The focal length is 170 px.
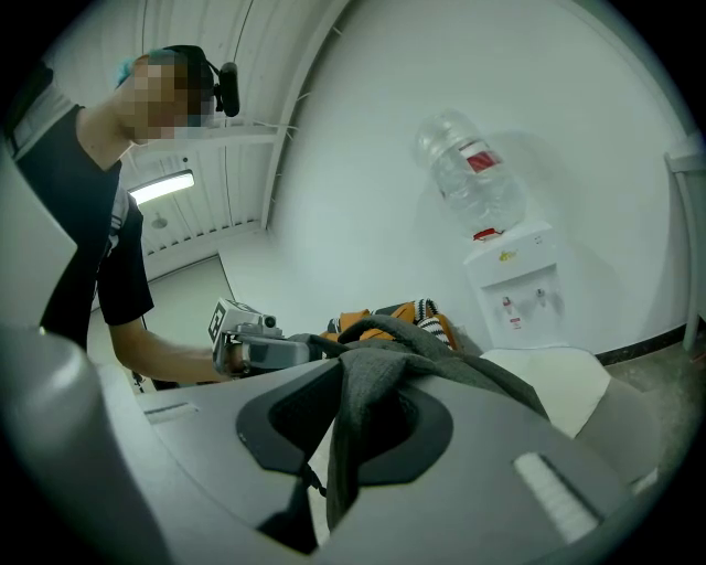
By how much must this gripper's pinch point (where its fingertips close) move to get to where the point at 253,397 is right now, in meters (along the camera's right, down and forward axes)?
(-0.034, -0.005, -0.053)

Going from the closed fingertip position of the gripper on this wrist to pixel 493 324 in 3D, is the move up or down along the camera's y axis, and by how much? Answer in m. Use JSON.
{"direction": "down", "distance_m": 0.108}

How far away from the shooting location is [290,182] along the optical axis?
1.838 m

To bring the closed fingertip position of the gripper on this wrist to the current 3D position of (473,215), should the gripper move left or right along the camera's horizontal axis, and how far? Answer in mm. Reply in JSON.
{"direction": "right", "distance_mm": 404}

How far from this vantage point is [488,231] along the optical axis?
1.451ft

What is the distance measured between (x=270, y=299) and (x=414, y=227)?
2621 mm

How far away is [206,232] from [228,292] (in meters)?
1.167

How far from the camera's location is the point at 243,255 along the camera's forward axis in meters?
2.680

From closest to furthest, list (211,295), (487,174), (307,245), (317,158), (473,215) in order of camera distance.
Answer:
(487,174), (473,215), (317,158), (307,245), (211,295)

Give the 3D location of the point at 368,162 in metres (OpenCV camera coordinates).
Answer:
(0.108, -0.780, 0.974)

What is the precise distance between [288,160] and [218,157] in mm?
836

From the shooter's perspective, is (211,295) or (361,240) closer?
(361,240)

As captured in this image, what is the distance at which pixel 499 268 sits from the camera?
405 millimetres

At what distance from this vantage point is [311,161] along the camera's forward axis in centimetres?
140.1

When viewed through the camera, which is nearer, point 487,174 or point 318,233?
point 487,174

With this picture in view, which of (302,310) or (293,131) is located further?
(302,310)

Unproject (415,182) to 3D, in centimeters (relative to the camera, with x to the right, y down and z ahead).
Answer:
(34.4, -53.3, 80.8)

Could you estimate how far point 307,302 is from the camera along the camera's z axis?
2.690 m

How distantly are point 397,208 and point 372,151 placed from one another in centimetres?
41.9

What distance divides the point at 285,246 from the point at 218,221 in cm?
127.1

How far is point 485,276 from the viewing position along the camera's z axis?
445mm

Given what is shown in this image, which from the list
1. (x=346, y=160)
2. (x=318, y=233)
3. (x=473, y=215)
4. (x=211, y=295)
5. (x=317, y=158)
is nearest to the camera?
(x=473, y=215)

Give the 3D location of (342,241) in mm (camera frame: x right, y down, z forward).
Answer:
(-92, -344, 1463)

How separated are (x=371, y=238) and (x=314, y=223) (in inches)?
31.62

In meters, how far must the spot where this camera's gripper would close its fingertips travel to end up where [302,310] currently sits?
2.835

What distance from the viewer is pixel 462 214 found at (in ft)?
1.614

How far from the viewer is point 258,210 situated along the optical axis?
265.4 centimetres
